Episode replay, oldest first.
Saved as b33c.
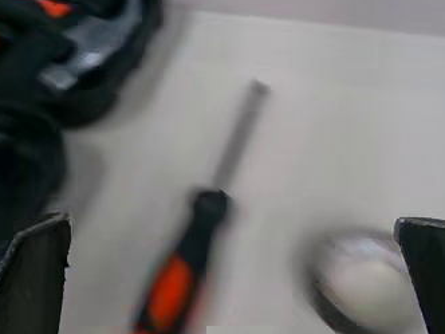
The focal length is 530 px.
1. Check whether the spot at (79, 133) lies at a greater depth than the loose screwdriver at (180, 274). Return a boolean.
True
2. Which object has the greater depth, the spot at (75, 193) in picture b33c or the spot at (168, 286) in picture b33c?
The spot at (75, 193) in picture b33c is more distant.
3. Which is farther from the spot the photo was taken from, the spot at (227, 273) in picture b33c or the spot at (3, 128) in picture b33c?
The spot at (3, 128) in picture b33c lies farther out.
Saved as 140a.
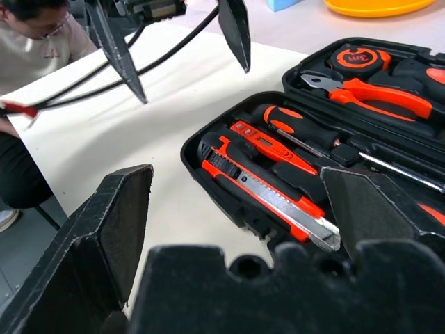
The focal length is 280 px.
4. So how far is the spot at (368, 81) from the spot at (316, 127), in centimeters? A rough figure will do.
Around 9 centimeters, point to point.
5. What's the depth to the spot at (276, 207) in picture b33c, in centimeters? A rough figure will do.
25 centimeters.
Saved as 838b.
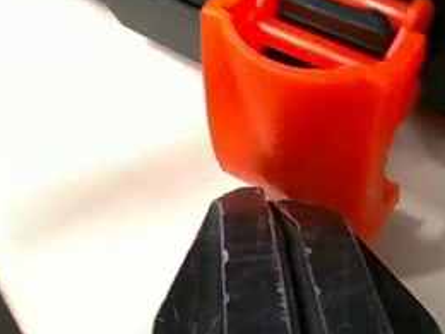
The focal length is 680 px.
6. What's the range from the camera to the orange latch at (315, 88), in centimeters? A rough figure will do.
Roughly 9 centimeters from the viewpoint.
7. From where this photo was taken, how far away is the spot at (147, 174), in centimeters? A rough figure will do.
It's about 13 centimeters away.
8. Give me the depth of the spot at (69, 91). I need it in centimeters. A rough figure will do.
Around 15 centimeters.
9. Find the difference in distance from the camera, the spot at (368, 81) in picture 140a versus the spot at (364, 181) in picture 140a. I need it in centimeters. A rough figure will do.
Something like 21 centimeters.
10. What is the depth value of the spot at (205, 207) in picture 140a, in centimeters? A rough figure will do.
25 centimeters from the camera.
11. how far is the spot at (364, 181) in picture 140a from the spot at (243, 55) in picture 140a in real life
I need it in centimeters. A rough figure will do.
Close to 14 centimeters.
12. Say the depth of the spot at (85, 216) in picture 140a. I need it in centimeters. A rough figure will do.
Roughly 6 centimeters.
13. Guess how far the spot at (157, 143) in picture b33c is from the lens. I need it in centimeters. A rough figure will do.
Close to 28 centimeters.
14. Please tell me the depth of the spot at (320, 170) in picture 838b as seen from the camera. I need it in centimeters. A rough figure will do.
It's about 10 centimeters away.
